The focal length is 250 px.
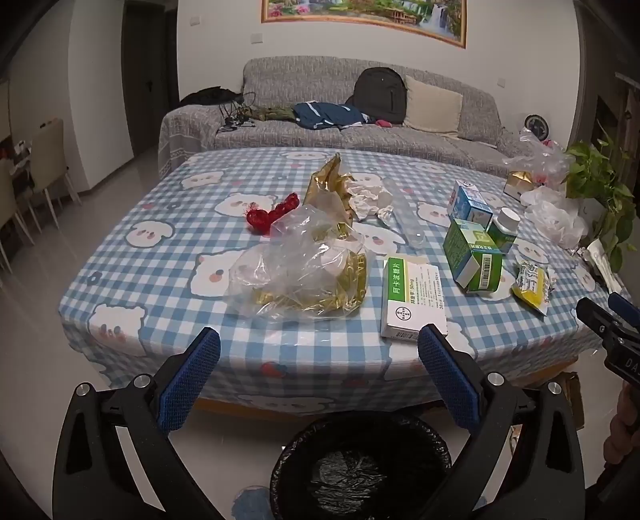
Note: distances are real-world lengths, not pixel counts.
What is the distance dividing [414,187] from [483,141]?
1.566 metres

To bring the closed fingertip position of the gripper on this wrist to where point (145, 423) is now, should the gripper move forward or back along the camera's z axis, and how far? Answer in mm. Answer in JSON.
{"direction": "back", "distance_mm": 85}

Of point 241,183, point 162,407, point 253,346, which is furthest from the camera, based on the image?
point 241,183

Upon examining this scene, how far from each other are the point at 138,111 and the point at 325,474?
364.6 cm

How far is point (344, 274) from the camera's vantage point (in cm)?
22.5

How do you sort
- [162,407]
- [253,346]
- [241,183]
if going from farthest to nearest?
[241,183] → [253,346] → [162,407]

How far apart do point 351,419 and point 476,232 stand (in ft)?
1.092

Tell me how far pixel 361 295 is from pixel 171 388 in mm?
194

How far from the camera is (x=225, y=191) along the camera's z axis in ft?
1.409

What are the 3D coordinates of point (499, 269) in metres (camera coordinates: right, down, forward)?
(0.221, 0.009, 0.241)

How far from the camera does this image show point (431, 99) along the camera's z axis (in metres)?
1.220

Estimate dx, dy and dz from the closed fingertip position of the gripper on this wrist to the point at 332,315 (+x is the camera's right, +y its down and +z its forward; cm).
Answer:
(1.4, 1.3, 9.0)

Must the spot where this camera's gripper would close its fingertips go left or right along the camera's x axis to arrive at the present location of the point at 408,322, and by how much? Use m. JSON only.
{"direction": "right", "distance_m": 0.081}

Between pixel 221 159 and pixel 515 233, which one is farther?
pixel 221 159

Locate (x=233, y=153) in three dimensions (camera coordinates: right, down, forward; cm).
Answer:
(-23.5, -30.5, 61.0)

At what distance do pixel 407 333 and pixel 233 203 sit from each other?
13.20 inches

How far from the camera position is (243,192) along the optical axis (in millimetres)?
424

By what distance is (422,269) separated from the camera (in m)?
0.255

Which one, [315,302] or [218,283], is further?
[218,283]

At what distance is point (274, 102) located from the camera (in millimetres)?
1331

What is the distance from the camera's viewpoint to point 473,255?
0.244 metres

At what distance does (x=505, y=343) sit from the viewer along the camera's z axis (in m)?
0.204

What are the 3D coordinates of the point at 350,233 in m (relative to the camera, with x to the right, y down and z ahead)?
(0.035, -0.032, 0.263)

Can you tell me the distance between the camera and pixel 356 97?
50.22 inches

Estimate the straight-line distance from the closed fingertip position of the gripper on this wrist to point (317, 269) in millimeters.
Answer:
93

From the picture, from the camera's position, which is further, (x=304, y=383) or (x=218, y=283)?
(x=218, y=283)

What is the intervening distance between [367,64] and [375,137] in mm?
811
